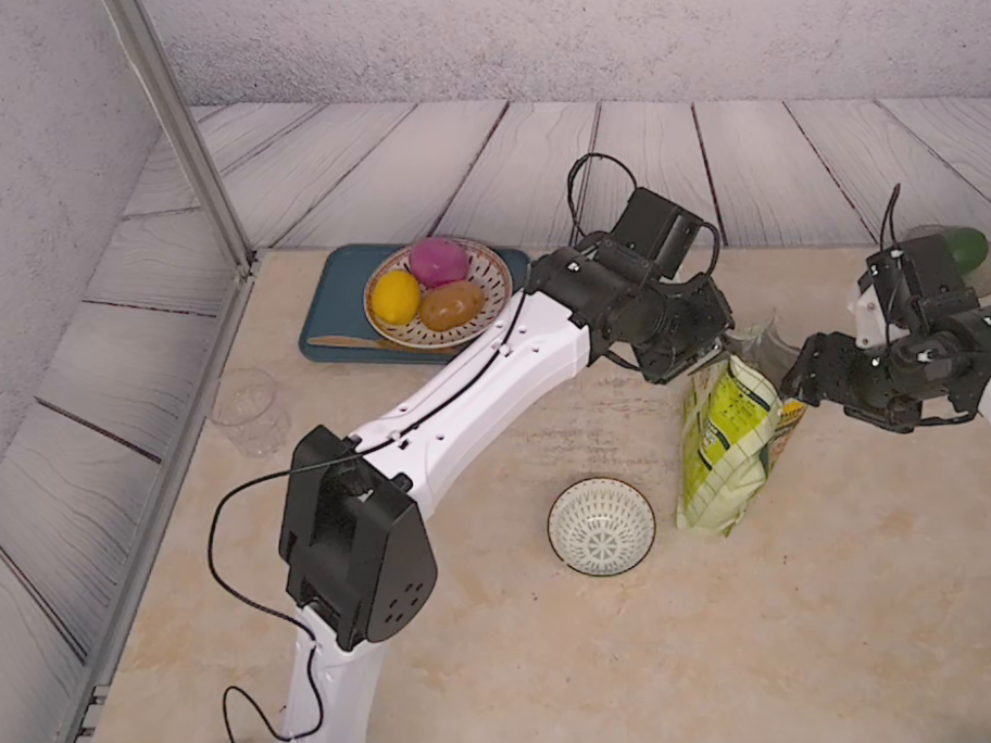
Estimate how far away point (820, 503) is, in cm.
97.1
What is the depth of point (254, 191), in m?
1.19
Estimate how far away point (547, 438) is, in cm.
103.0
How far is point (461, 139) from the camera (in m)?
1.12
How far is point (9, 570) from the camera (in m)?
0.77
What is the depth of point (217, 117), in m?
1.09
